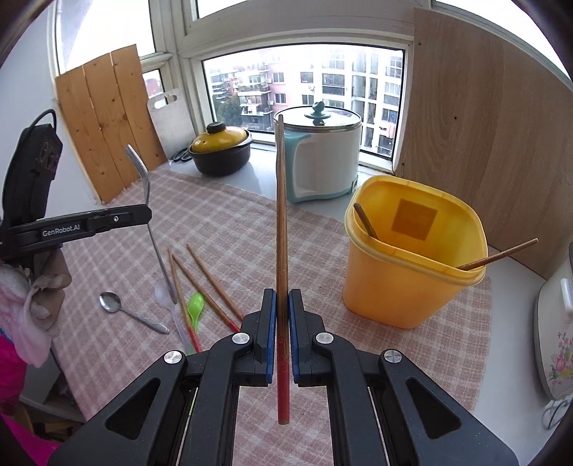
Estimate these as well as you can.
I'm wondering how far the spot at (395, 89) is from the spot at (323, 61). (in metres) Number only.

0.187

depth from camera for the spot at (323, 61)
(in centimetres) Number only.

40.5

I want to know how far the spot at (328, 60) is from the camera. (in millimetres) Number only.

397

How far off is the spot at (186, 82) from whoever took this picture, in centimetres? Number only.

56.5

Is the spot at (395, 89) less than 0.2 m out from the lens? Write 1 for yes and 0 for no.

0

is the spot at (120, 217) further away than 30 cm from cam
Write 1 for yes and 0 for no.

0

